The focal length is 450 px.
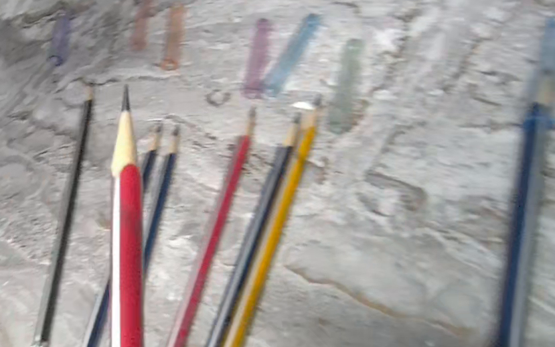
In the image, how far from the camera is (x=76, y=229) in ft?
0.815

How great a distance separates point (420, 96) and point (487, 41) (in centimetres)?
3.5

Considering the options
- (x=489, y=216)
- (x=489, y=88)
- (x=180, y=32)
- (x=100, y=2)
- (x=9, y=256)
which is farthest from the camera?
(x=100, y=2)

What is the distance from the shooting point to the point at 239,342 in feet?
0.644

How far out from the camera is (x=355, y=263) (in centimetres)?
20.3

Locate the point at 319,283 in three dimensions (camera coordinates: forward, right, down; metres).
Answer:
(0.203, 0.015, 0.043)

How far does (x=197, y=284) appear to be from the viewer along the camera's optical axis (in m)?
0.211

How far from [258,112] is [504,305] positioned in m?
0.130

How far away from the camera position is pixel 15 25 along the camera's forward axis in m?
0.370

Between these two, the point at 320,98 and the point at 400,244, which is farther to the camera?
the point at 320,98

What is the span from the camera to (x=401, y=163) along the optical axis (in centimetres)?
21.9

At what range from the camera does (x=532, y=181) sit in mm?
202

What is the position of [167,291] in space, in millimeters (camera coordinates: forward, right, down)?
(217, -55, 55)

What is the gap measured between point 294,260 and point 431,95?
0.092m

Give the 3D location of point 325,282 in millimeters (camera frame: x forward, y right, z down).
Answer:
(202, 17, 43)

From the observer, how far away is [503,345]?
0.590ft

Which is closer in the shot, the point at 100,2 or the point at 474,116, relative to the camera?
the point at 474,116

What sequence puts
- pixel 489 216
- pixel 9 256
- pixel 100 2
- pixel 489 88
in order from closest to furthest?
pixel 489 216 → pixel 489 88 → pixel 9 256 → pixel 100 2

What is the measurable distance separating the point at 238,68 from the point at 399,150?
3.93 inches

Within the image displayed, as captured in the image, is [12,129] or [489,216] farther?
[12,129]

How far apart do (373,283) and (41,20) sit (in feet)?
1.106

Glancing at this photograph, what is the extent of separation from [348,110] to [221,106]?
0.223 feet

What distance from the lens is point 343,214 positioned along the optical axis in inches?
8.43
